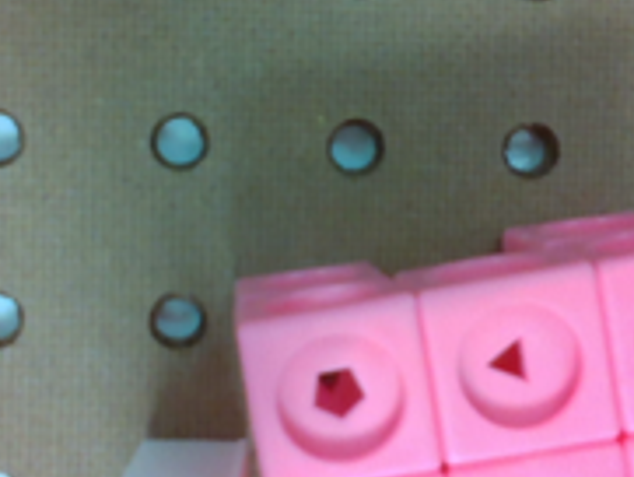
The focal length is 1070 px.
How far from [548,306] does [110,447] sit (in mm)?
69

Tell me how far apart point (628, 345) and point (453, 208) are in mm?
42

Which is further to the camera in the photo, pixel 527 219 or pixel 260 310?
pixel 527 219

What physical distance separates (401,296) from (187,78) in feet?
0.171

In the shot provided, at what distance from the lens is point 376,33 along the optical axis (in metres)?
0.152

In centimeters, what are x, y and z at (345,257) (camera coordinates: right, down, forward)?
(0.4, 0.3, 15.4)

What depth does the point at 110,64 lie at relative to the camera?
0.489 feet

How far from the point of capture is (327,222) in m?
0.153

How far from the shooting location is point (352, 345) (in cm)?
11.6

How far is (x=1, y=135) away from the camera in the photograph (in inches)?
5.91

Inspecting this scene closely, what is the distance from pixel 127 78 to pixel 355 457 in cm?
6.4

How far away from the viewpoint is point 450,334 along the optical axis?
0.382 ft

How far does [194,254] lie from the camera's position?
152mm

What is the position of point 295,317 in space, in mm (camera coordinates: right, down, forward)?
(-2, 8, 115)

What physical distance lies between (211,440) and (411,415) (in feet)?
0.154

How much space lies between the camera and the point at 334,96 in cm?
15.2

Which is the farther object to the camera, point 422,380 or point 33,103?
point 33,103

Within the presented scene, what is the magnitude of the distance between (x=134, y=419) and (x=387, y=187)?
0.049 meters

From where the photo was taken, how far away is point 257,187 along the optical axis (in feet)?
0.499

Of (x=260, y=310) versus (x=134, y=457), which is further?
(x=134, y=457)

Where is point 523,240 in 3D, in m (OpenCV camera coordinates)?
(0.028, 0.000, 0.147)
